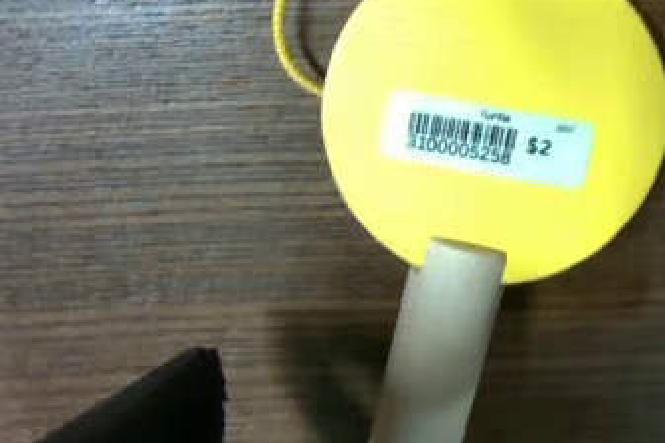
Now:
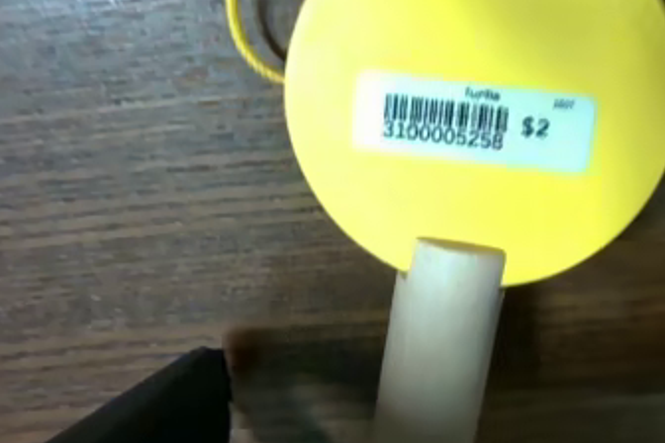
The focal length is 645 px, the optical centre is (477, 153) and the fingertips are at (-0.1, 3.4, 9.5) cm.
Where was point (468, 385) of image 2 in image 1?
[467, 369]
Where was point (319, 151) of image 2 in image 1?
[350, 158]
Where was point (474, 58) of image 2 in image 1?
[489, 84]
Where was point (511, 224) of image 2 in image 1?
[514, 229]
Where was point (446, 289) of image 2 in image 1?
[452, 284]
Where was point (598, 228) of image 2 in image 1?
[590, 237]
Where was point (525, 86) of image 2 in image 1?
[533, 110]
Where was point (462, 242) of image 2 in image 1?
[469, 243]
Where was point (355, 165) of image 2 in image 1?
[380, 172]
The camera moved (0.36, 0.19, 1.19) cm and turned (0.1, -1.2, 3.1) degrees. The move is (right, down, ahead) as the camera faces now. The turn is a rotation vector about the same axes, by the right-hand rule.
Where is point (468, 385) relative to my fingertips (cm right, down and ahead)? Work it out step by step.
Match in image 1: (467, 369)
Lens distortion: small
With the camera's turn undone = (467, 369) rotated by (-0.1, 1.2, -3.1) degrees = (492, 370)
Shift in x = 492 − 468 = 24 px
Pixels from centre = 492 − 477 = 15 px
Depth = (focal length × move right − pixels from centre × move ahead) / shift = (645 × 0.36 − 15 × 1.19) / 24 = (232.2 − 17.85) / 24 = 214.35 / 24 = 8.9 cm
Right of the camera = (x − centre x) × depth / focal length = (468 − 477) × 8.9 / 645 = -0.1 cm
Down from the camera = (y − centre y) × depth / focal length = (385 − 153) × 8.9 / 645 = 3.2 cm
Offset = (right, down, depth) − fingertips = (-0.1, 3.2, 8.9) − (-0.1, 3.4, 9.5) = (0.0, -0.2, -0.6) cm
Would closing now pinch that exact spot? yes
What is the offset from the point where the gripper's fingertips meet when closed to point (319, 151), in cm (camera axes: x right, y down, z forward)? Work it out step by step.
Match in image 1: (350, 158)
Lens distortion: small
With the camera's turn undone = (350, 158) rotated by (-0.1, 1.2, -3.1) degrees = (364, 166)
Shift in x = 364 − 319 = 45 px
Pixels from centre = 364 − 477 = -113 px
Depth = (focal length × move right − pixels from centre × move ahead) / shift = (645 × 0.36 − (-113) × 1.19) / 45 = (232.2 − (-134.47)) / 45 = 366.67 / 45 = 8.1 cm
Right of the camera = (x − centre x) × depth / focal length = (319 − 477) × 8.1 / 645 = -2.0 cm
Down from the camera = (y − centre y) × depth / focal length = (151 − 153) × 8.1 / 645 = 0.0 cm
Offset = (right, down, depth) − fingertips = (-2.0, 0.0, 8.1) − (-0.1, 3.4, 9.5) = (-1.9, -3.4, -1.4) cm
Would closing now pinch that exact spot? no
